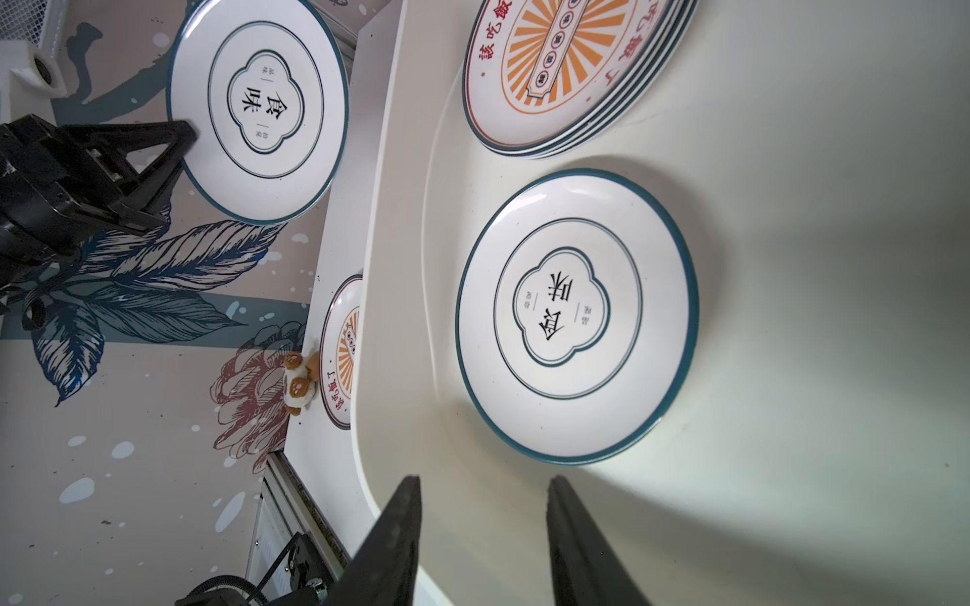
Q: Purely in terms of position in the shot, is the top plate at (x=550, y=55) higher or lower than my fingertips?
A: higher
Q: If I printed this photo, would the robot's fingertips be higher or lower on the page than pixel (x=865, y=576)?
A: higher
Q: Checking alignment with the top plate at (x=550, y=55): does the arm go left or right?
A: right
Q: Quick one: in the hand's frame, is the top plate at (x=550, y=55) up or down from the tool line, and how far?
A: 12 cm up
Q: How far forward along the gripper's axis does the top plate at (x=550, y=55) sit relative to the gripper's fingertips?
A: 23 cm
